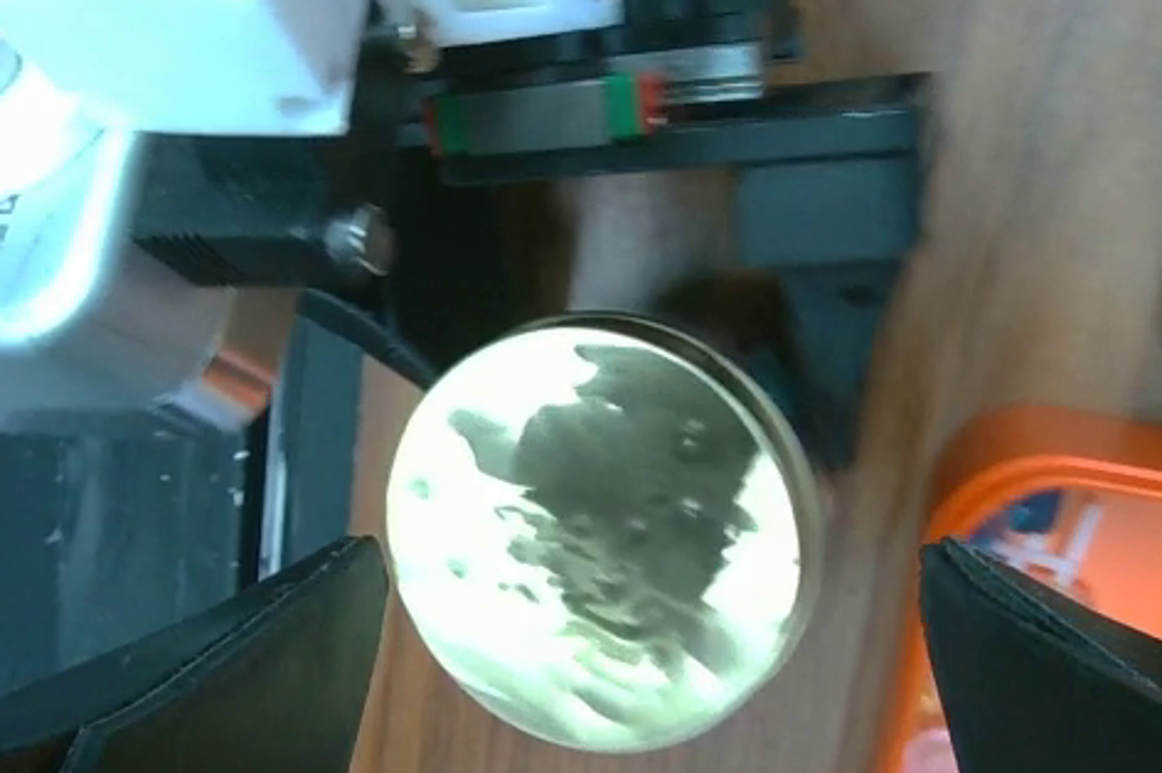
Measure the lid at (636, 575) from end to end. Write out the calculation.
Physical size ≈ 8.1 cm
Edges: (472, 355), (736, 708)
Size in pixels = sqrt((736 - 472)^2 + (708 - 355)^2) = 441 px
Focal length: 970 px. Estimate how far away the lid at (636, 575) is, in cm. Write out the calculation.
Distance = focal length * physical size / size in pixels = 970 * 8.1 / 441 = 17.8 cm
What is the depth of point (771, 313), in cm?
22.9
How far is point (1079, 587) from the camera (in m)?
0.217
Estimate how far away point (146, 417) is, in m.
0.086
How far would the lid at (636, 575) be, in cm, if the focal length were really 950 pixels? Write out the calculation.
Distance = focal length * physical size / size in pixels = 950 * 8.1 / 441 = 17.4 cm
